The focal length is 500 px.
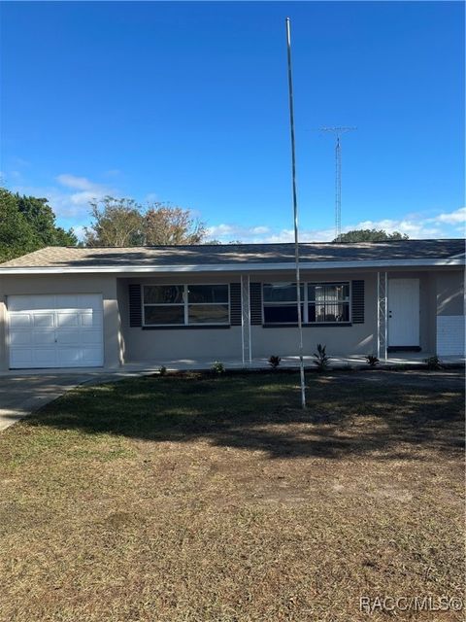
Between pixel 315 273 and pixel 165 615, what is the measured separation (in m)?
12.0

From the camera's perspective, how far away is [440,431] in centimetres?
651

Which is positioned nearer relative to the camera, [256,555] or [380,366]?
[256,555]

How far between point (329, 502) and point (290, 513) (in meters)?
0.41

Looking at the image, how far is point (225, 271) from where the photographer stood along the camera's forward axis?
12852 millimetres

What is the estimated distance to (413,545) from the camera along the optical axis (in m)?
3.57

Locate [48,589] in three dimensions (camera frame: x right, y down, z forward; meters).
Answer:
(-1.15, 1.74, 3.15)

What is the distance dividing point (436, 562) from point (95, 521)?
2589mm

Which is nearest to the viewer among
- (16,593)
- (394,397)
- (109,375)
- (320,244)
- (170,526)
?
(16,593)

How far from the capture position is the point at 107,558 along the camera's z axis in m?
3.50

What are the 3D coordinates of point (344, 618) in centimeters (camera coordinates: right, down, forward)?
(62, 171, 280)

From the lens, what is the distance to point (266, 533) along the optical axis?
12.5ft

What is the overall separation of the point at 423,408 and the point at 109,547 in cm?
569

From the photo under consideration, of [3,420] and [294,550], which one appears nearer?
[294,550]

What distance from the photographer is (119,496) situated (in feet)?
15.3

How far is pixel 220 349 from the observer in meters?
14.5

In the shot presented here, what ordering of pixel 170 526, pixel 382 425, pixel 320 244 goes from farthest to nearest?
pixel 320 244 > pixel 382 425 > pixel 170 526

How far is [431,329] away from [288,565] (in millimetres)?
12059

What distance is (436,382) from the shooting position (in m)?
10.2

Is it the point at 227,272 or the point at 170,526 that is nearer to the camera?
the point at 170,526

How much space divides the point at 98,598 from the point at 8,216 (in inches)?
1258

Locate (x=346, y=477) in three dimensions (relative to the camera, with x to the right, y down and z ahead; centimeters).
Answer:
(111, 164, 496)

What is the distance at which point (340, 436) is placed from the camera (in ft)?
21.1
